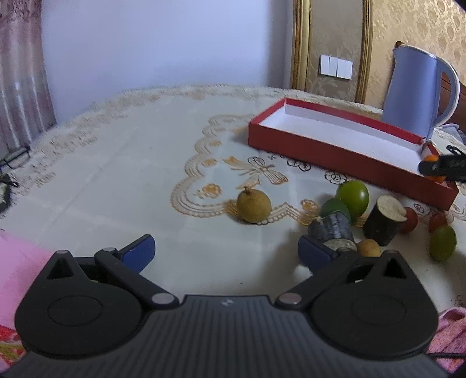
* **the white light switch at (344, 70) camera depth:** 77.3 cm
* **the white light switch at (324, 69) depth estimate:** 77.8 cm
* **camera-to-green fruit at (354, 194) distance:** 17.0 cm
